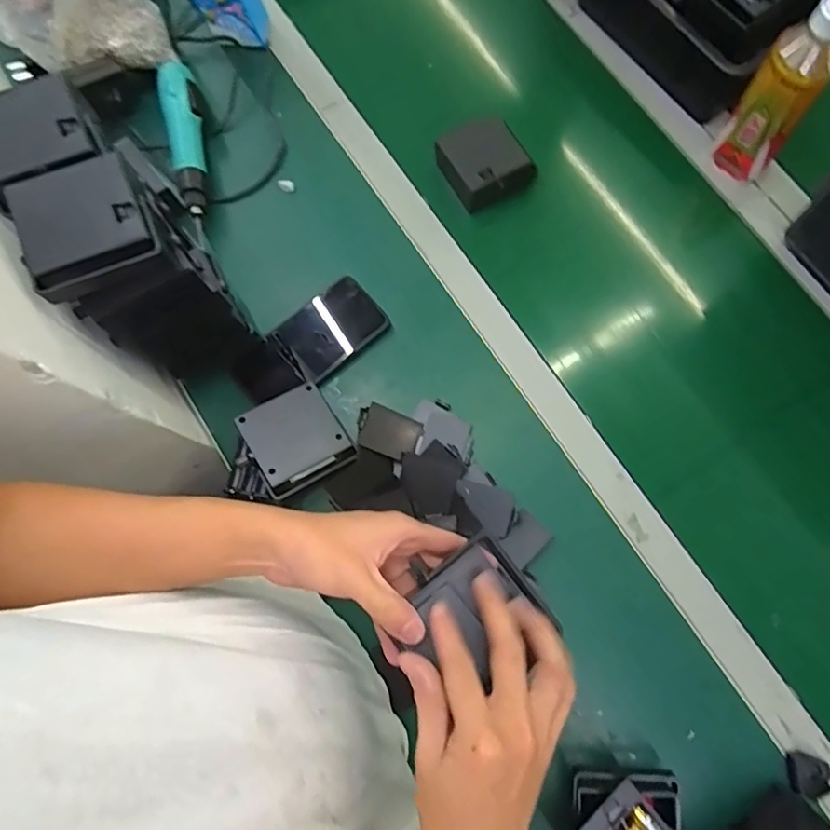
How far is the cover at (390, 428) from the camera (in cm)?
55.2
